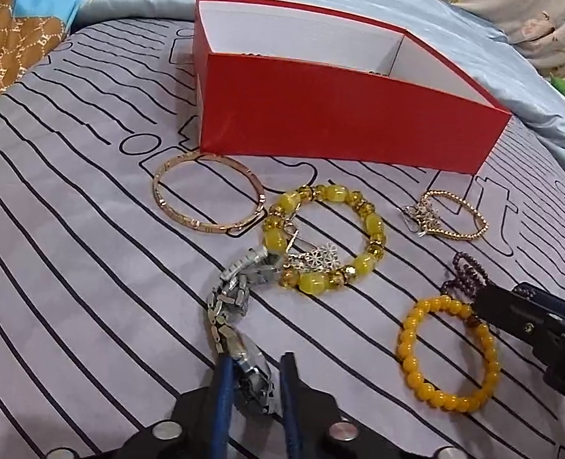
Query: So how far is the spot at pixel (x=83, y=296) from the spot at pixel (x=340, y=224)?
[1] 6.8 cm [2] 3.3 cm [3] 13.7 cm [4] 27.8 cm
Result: [3] 13.7 cm
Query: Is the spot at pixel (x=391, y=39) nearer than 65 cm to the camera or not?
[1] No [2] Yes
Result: [2] Yes
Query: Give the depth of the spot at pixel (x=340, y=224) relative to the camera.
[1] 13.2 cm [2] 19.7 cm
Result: [2] 19.7 cm
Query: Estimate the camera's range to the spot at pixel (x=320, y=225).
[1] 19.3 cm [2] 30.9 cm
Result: [1] 19.3 cm
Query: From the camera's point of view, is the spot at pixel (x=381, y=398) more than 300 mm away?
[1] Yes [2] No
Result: [2] No
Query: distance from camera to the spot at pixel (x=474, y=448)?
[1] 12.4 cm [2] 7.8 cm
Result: [1] 12.4 cm
